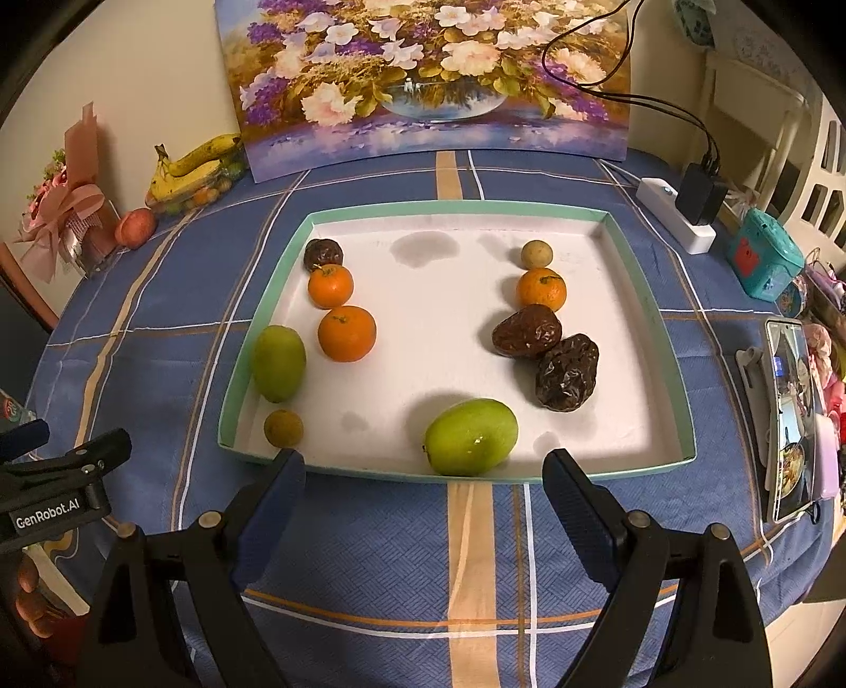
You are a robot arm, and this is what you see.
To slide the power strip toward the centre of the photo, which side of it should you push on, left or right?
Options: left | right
right
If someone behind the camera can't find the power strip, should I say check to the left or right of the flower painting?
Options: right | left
right
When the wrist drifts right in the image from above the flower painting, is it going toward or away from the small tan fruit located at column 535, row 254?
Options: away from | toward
toward
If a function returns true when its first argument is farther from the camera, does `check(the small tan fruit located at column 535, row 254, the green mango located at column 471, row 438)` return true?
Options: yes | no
yes
